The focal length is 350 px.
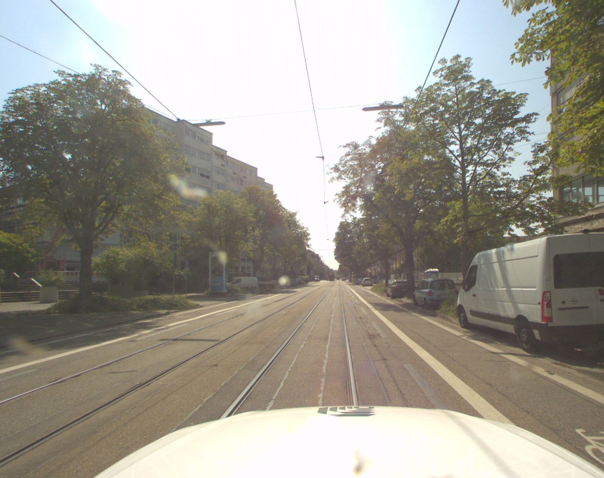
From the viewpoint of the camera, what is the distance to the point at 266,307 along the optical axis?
18.8m

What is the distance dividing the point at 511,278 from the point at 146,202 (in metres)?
18.6

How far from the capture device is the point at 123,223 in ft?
67.3

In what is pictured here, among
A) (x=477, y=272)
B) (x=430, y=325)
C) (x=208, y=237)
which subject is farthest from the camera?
(x=208, y=237)

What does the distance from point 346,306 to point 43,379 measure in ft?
47.5

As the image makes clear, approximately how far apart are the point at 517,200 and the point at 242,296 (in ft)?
83.9

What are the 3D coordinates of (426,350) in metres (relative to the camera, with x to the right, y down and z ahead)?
(2.70, 2.36, 7.00)

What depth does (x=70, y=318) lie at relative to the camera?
14571 millimetres

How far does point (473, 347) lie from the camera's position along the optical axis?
7269 mm

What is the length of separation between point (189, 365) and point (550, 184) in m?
12.9

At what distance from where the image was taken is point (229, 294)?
113 feet

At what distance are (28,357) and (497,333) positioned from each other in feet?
37.6

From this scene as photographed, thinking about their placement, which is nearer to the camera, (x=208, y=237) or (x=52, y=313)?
(x=52, y=313)

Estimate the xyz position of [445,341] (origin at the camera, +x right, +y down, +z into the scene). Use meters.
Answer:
(3.56, 2.48, 7.97)

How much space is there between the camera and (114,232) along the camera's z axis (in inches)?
732

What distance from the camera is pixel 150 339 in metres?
9.28

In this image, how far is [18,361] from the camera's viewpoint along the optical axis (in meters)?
7.17

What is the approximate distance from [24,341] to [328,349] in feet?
26.8

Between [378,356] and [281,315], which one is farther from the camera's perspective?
[281,315]

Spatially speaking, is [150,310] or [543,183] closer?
[543,183]

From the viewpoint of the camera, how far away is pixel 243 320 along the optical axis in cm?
1305

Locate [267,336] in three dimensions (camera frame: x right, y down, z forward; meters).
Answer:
(-0.87, 2.57, 9.22)

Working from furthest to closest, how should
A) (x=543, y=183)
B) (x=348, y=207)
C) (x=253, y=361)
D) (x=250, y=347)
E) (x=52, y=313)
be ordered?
(x=348, y=207) > (x=52, y=313) > (x=543, y=183) > (x=250, y=347) > (x=253, y=361)
